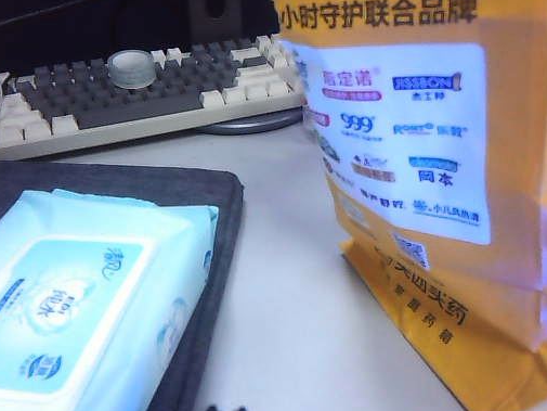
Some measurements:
Could you tell me how far apart point (405, 376) and point (83, 257) really are? Tell me briefly.
Roughly 18.1 centimetres in a straight line.
Please report the distance between the lens and point (163, 220). Tell me briefly.
27.9 centimetres, roughly.
In terms of distance to the camera, which is greater: point (83, 257) or point (454, 157)? Answer in a sentence.
My answer is point (83, 257).
Measure point (150, 260) to point (225, 325), straight line. Tell me briefly.
Roughly 7.5 centimetres in a straight line.
does point (405, 376) sit further than 20 centimetres away from the lens
Return a boolean.
True
Point (225, 325) is further than point (150, 260) by how much? Tell me briefly.
4.9 centimetres, approximately.
What's the depth of point (538, 343) in this frame? Tell me briefly.
About 21.7 centimetres from the camera.
